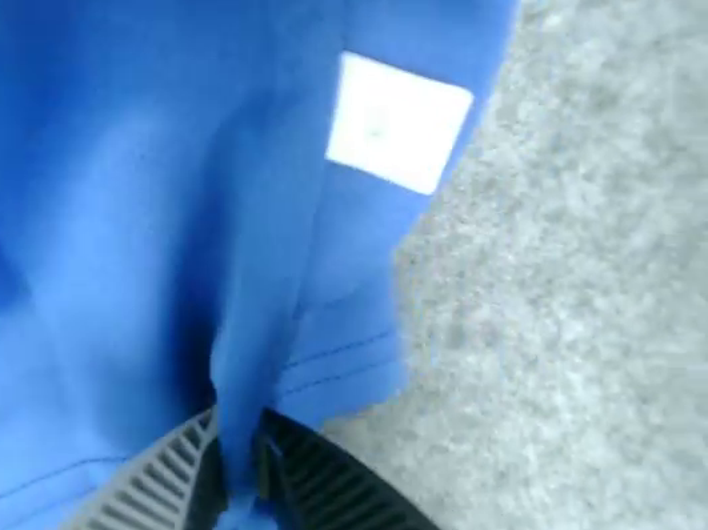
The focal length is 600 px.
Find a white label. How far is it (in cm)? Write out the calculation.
Pixel: (400, 123)
Edges: (336, 107), (453, 144)
Size in pixels = sqrt((453 - 336)^2 + (144 - 107)^2) = 123 px
Real size: about 3.1 cm
Distance from the camera = focal length * real size / size in pixels = 600 * 3.1 / 123 = 15.1 cm
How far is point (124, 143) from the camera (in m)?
0.148
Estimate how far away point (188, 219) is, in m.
0.150
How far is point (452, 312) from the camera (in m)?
0.156
